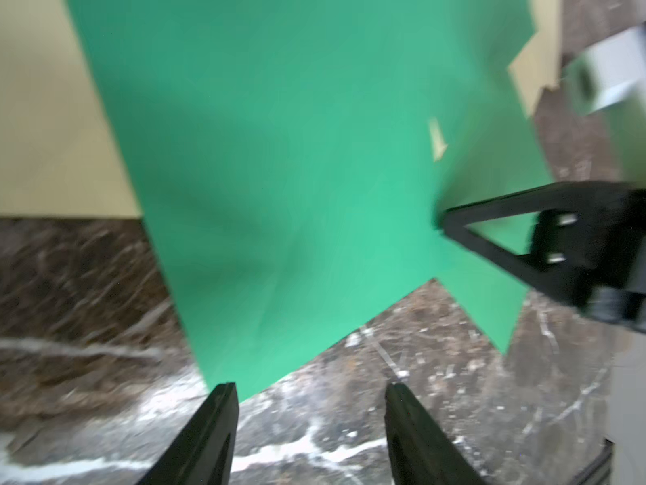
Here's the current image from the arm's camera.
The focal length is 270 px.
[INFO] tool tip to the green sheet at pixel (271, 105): 12.0 centimeters.
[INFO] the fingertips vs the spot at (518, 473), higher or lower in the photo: Higher.
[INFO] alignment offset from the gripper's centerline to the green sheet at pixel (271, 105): Left 1.9 centimeters, up 8.4 centimeters.
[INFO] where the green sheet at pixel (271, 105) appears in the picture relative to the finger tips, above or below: Above.
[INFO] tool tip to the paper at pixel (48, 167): 11.7 centimeters.
